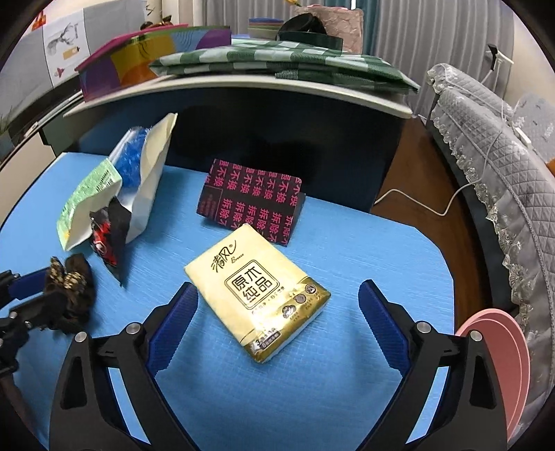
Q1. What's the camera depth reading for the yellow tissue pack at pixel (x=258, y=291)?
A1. 10.9 centimeters

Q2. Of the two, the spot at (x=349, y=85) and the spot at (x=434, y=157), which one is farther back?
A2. The spot at (x=434, y=157)

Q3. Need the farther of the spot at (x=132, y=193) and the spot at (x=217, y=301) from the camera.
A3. The spot at (x=132, y=193)

